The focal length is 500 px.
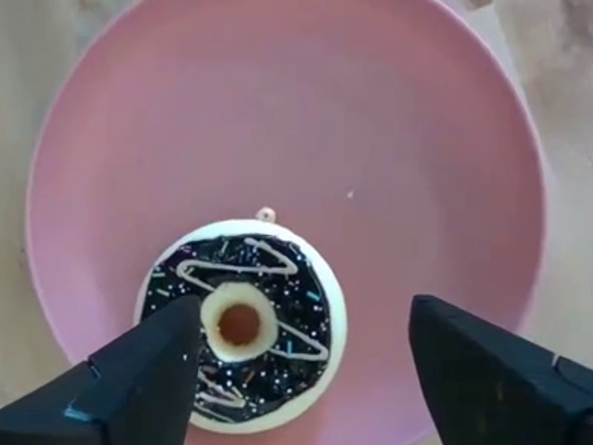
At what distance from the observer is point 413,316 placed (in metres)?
0.11

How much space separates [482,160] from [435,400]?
5.02 inches

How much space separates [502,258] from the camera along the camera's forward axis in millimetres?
198

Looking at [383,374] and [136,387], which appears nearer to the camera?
[136,387]

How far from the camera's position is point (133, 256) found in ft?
0.69

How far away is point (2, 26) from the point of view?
220mm

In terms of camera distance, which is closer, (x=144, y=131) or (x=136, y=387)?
(x=136, y=387)

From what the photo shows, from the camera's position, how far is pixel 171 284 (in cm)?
18.9

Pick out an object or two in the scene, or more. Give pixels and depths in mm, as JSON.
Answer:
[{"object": "chocolate donut", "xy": [243, 332], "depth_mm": 192}]

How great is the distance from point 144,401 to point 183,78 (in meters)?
0.17

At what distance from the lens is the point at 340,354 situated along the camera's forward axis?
189 mm

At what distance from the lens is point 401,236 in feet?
0.68

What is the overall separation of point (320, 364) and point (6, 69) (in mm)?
191

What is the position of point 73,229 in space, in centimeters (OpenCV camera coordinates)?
(-9.4, 0.3, 20.2)

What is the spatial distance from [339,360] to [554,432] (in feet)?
0.42

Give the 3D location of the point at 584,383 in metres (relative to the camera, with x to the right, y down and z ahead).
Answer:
(0.039, 0.022, 0.068)

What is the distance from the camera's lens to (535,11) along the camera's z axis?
21.7 centimetres
